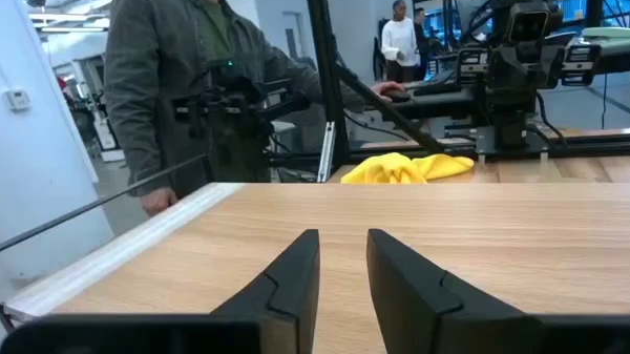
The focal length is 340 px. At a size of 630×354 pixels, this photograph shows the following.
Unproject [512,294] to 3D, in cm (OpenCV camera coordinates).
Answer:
(8.2, 4.9, 13.9)

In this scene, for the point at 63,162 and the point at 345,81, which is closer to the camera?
the point at 345,81

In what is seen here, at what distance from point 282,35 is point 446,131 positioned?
129.22 inches

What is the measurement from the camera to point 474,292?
6.6cm

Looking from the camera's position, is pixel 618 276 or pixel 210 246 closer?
pixel 618 276

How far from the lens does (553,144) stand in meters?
0.672

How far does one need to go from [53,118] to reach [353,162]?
174.7cm

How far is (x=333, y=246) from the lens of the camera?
0.659ft

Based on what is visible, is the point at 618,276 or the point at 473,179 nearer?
the point at 618,276

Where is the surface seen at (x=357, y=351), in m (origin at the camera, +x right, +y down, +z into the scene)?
(0.016, 0.066, 0.127)

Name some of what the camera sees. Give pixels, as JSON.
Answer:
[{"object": "dark jacket", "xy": [182, 78]}]

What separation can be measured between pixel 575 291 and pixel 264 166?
86.2 cm

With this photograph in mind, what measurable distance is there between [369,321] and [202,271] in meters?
0.108

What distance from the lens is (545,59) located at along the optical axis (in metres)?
0.494

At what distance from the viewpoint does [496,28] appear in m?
0.558

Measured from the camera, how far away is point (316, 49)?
0.724 metres

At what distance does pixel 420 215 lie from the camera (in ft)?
0.708

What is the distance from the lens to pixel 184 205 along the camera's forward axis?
31.2 centimetres
